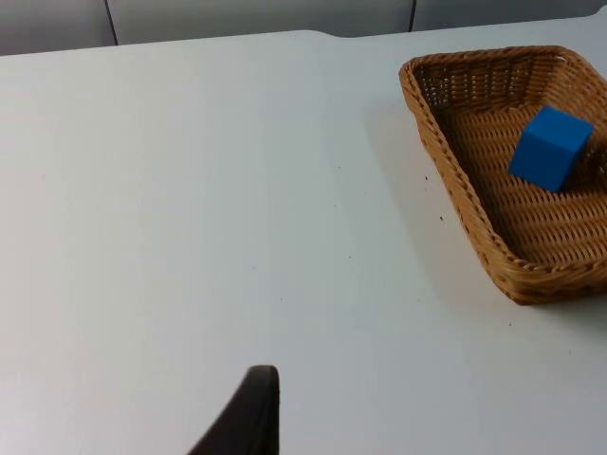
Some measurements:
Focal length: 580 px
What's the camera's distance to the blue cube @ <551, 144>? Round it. Approx. 20 inches.
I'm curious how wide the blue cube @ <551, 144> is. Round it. Approx. 2 inches.
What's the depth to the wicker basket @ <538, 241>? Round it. Approx. 20 inches.
